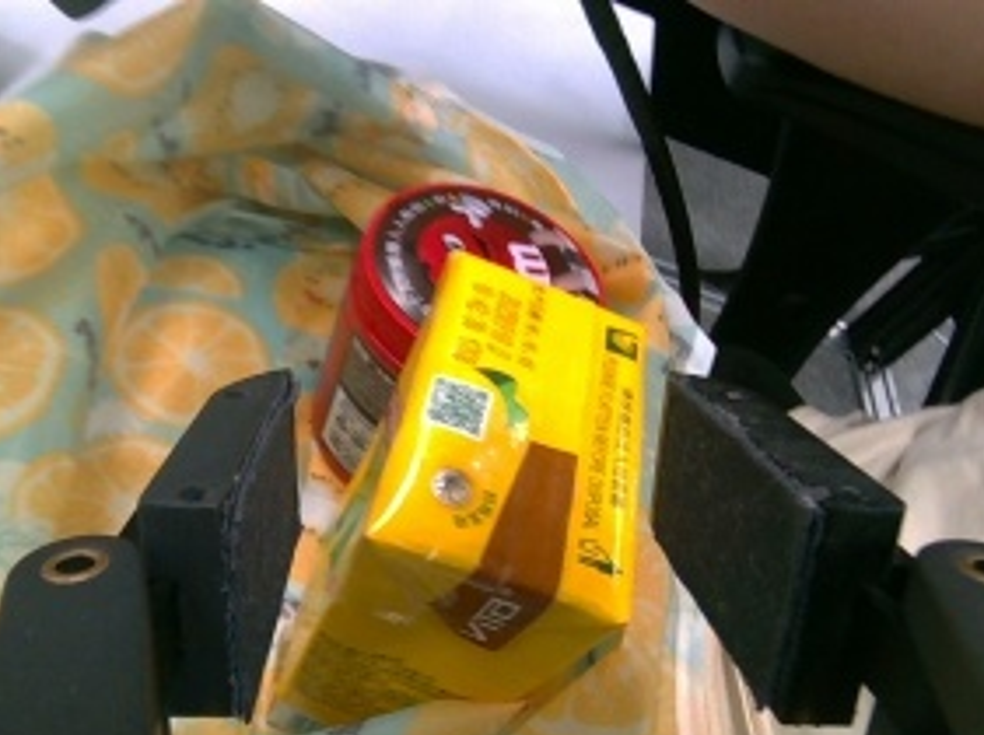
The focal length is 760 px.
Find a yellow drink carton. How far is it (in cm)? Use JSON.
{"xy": [467, 600], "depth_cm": 10.9}
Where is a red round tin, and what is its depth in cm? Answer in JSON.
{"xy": [446, 218], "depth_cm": 19.5}
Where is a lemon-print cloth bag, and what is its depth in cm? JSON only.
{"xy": [85, 264], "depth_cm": 20.7}
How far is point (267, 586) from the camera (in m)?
0.088
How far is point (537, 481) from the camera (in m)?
0.116
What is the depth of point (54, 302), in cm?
19.4
